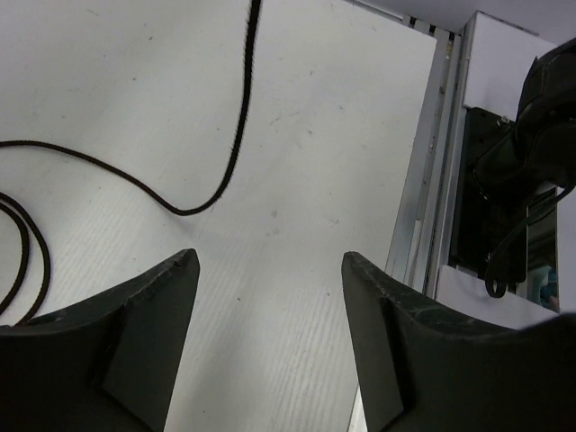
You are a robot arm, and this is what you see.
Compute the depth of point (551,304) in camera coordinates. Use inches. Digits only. 12.6
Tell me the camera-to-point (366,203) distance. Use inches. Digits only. 12.9
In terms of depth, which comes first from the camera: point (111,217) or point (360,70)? point (111,217)
